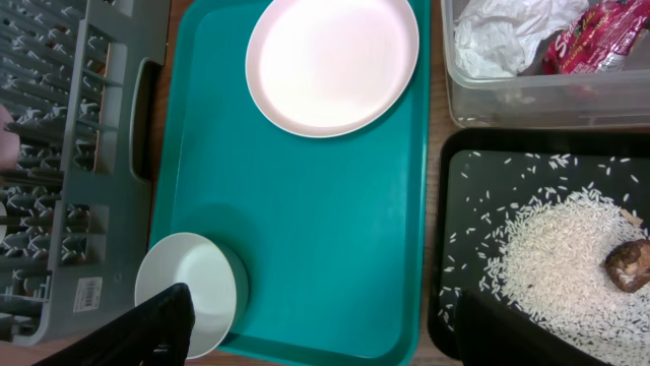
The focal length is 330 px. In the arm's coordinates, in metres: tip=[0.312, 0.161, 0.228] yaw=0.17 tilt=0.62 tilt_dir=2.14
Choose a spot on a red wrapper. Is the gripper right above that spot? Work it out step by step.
Red wrapper: pixel (599, 36)
Where the gripper would land: (387, 249)
Error right in the picture ≈ 0.180 m
Error up in the picture ≈ 0.181 m
Picture right, in the arm's axes = (cos(yaw), sin(yaw)) = (cos(0.17), sin(0.17)) = (0.986, 0.169)
Picture up, in the arm's axes = (-sin(yaw), cos(yaw)) = (-0.169, 0.986)
Move = error right × picture right + error up × picture up = 0.180 × (0.986, 0.169) + 0.181 × (-0.169, 0.986) = (0.147, 0.209) m
New position = tip + move = (0.312, 0.161) + (0.147, 0.209) = (0.459, 0.370) m
Distance to move = √(0.147² + 0.209²) = 0.256 m
Lined up (within 0.02 m)? 0.256 ≥ 0.02, so no
